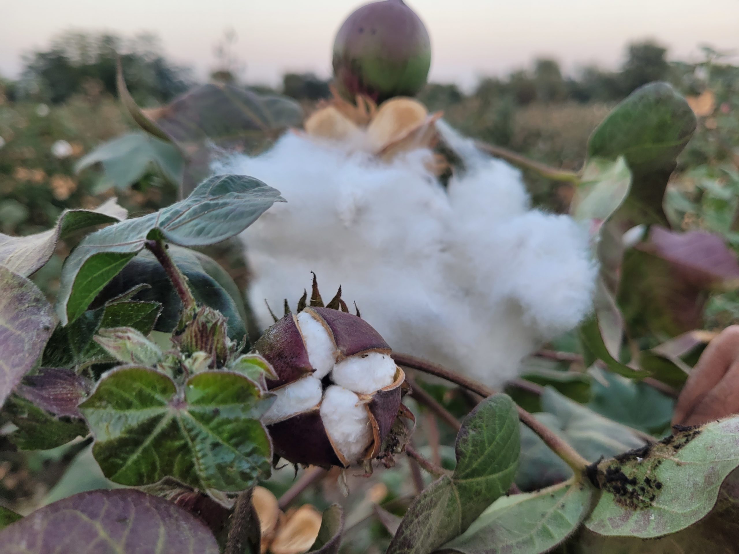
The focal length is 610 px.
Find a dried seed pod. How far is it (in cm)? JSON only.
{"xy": [330, 388], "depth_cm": 12.3}
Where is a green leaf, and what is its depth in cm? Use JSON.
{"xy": [167, 224], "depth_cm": 13.5}
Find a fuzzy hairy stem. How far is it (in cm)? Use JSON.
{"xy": [486, 392], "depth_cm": 17.2}
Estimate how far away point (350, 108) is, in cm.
22.1
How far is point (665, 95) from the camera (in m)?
0.237
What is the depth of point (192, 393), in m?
0.110
